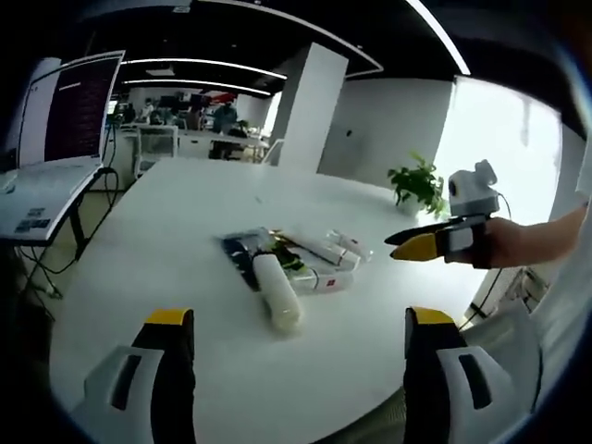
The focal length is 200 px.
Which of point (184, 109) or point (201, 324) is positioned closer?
point (201, 324)

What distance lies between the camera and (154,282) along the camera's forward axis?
0.744 feet

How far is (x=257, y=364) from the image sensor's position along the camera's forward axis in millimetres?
178

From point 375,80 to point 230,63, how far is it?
11.544 ft

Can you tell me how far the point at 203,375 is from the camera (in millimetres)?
143

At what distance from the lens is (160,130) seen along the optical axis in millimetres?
1309

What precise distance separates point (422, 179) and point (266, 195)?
0.848 meters

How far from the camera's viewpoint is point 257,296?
27.7cm

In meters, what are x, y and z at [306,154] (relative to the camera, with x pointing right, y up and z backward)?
(0.106, 1.088, -3.031)

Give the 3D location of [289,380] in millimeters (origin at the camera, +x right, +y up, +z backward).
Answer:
(-11, -181, -168)

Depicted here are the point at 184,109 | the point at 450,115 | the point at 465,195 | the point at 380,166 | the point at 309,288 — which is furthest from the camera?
the point at 184,109

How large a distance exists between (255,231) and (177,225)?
18.4 centimetres

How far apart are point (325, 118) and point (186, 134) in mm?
2094

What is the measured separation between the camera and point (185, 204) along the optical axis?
463 millimetres

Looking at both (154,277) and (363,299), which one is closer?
(154,277)

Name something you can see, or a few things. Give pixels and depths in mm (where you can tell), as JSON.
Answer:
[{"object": "large white table", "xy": [167, 231], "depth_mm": 344}, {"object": "dark pouch", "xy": [240, 252], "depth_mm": 357}, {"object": "clear bottle", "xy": [320, 281]}, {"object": "white tube", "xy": [277, 292], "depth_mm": 249}, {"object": "potted plant", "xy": [417, 185], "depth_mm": 936}]

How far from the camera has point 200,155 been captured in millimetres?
2045

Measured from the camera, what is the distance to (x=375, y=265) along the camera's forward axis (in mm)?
443
